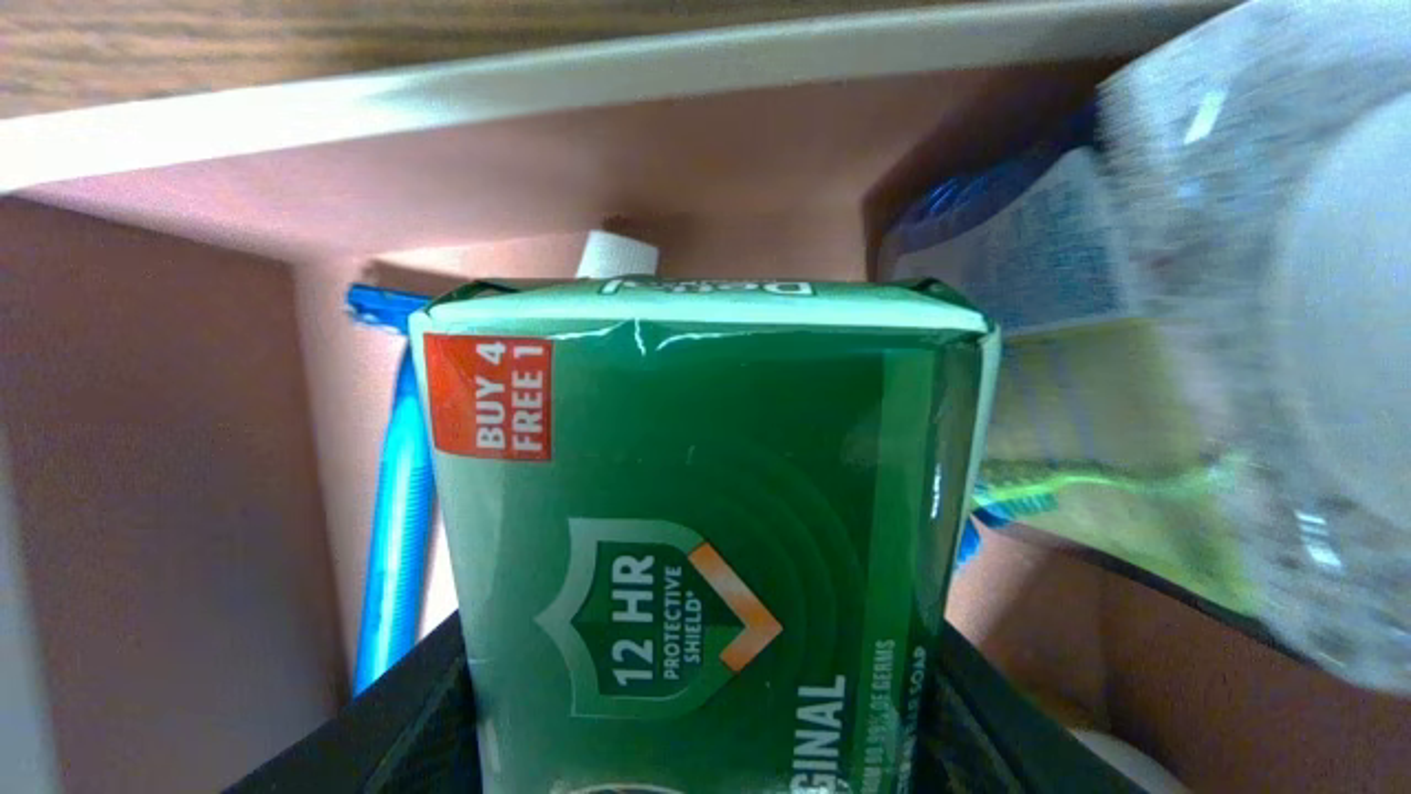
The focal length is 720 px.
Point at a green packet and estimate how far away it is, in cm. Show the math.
Position in the image: (708, 437)
Edge pixels: (448, 535), (957, 535)
Size in the image = 957 − 448 = 509 px
Actual size ≈ 4.8 cm
Distance from the camera = focal length × actual size ÷ size in the image = 720 × 4.8 ÷ 509 = 6.8 cm
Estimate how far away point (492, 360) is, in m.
0.06
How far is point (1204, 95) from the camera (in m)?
0.07
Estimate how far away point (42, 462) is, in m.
0.09
